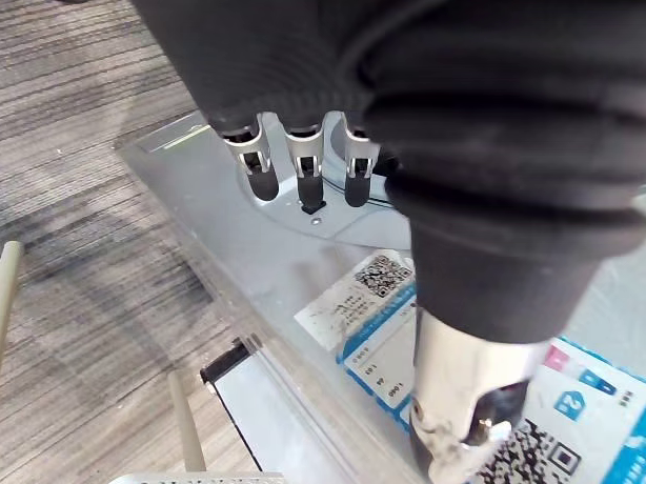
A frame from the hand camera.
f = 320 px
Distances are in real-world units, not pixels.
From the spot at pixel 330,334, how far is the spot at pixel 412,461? around 5.9 centimetres
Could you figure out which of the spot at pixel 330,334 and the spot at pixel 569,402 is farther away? the spot at pixel 330,334
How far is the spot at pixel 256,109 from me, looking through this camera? around 7.3 centimetres
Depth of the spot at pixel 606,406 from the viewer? around 9.5 centimetres
